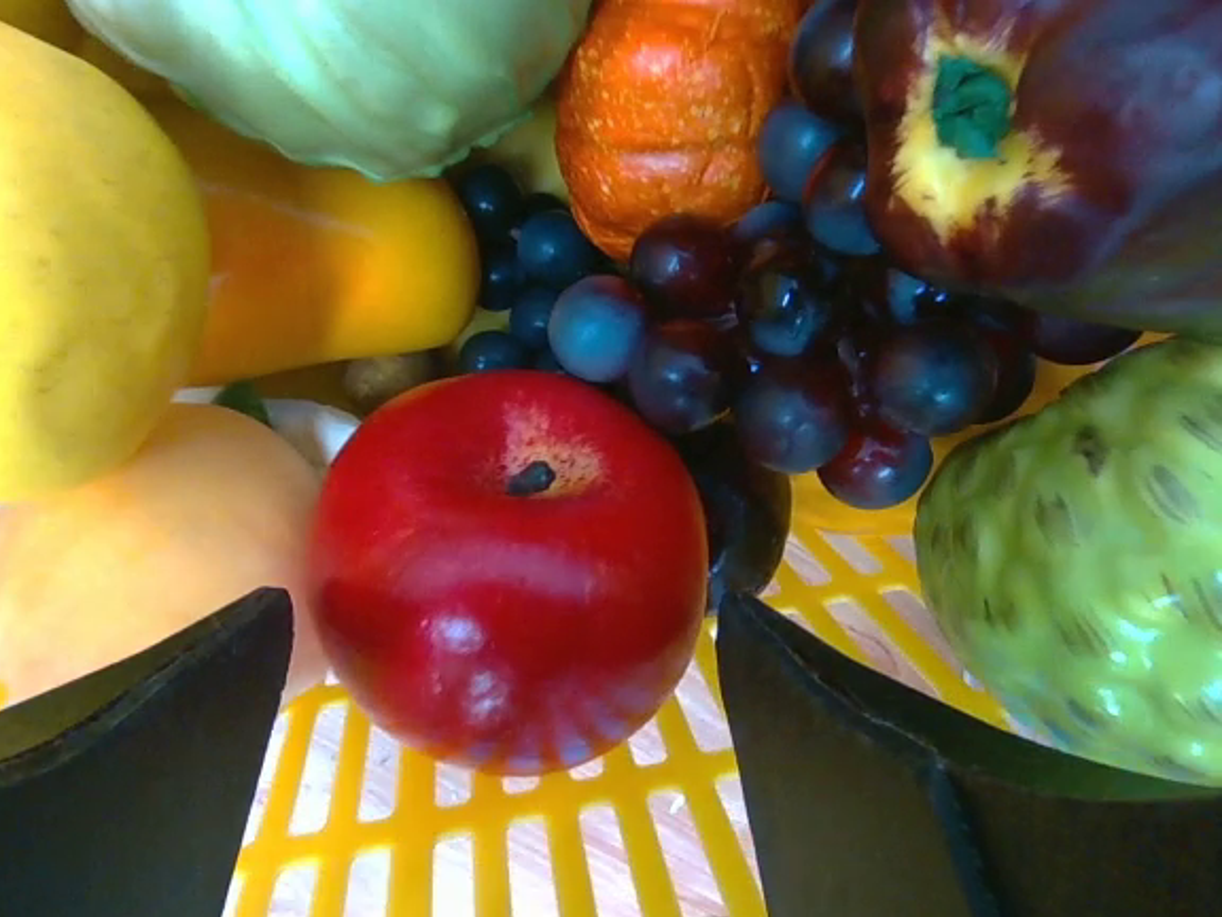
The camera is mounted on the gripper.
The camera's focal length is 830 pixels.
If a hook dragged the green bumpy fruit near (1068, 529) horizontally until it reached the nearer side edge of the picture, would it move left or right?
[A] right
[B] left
A
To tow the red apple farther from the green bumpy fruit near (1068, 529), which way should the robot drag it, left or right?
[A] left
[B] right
A
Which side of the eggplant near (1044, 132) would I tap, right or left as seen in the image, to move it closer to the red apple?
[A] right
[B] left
A
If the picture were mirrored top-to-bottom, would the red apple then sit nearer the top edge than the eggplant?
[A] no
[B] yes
B
